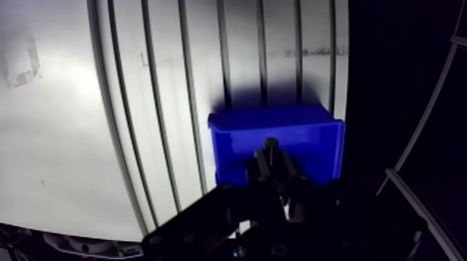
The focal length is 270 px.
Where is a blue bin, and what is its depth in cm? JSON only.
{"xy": [292, 127], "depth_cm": 30.0}
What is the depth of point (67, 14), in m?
0.30
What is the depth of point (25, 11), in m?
0.29
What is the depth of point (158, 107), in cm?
37.7
